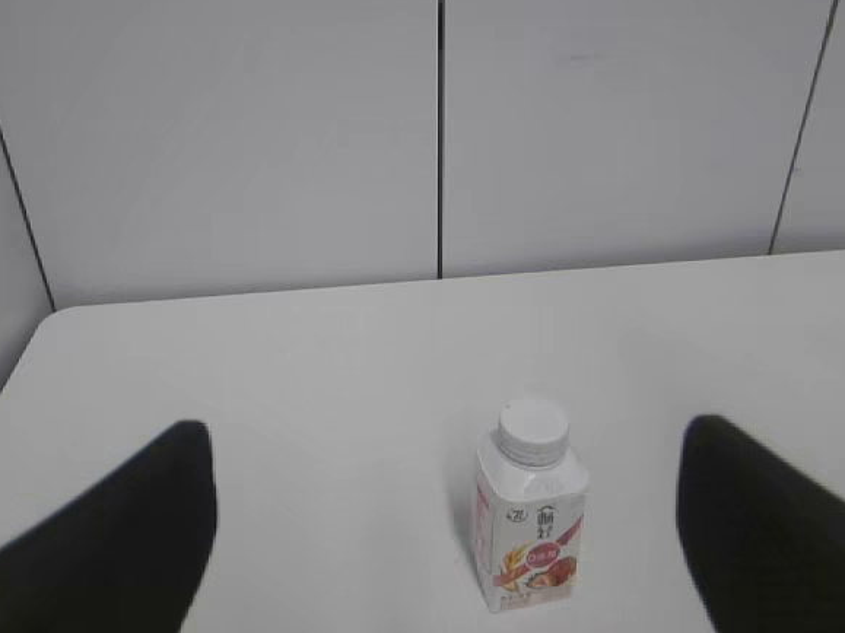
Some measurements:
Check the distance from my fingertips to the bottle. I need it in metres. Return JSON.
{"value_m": 0.254}
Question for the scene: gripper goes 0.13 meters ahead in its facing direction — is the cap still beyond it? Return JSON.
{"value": true}
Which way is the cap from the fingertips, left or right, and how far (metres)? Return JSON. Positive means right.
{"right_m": 0.047}
